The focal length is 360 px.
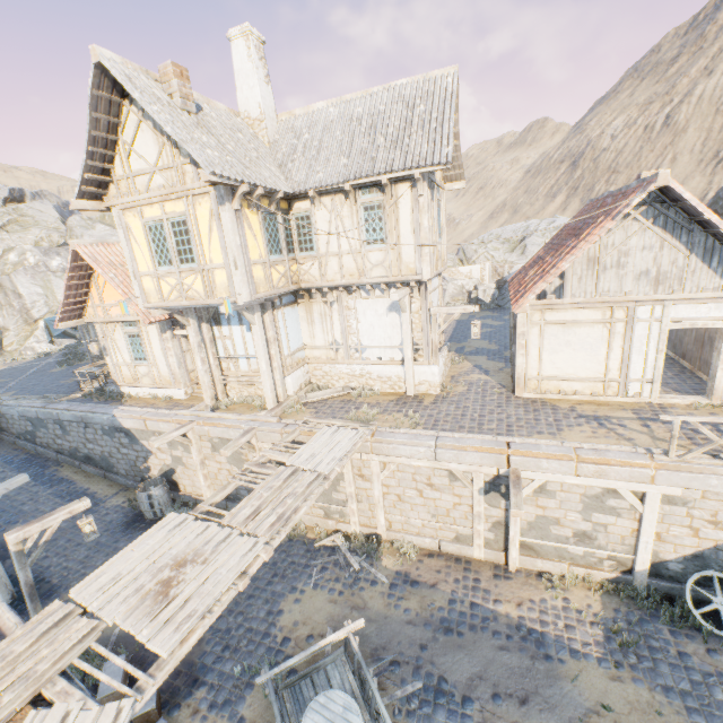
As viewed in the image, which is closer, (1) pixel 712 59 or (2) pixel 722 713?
(2) pixel 722 713

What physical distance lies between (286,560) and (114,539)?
6.25 meters

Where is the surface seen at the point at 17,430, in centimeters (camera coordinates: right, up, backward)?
(-1573, -318, -1653)

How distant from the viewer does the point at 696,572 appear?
8102 millimetres

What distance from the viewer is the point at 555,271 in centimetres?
953

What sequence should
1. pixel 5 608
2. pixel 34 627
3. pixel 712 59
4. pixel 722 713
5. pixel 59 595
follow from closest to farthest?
pixel 34 627 → pixel 5 608 → pixel 722 713 → pixel 59 595 → pixel 712 59

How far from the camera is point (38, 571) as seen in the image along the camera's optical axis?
11.0 m

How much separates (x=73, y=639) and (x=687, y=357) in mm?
17678

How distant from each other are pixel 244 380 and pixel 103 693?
28.8 feet

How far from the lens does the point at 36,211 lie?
40.7 meters

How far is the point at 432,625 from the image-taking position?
326 inches

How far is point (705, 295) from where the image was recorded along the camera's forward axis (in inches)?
363

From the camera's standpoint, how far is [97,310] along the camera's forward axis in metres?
14.8

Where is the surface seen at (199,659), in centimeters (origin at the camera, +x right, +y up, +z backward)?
(-363, -666, -809)

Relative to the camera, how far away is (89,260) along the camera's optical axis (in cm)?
1275

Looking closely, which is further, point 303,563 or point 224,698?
point 303,563

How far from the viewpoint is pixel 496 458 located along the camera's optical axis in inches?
346

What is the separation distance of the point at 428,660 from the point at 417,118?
13.9 meters

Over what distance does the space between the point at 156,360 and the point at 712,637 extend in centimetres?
1819

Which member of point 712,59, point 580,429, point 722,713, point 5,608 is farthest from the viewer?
point 712,59

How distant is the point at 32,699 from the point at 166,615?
62.5 inches

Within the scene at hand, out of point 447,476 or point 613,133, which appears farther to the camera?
point 613,133

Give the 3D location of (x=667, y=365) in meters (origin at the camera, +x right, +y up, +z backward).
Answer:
(11.01, -0.14, -13.02)
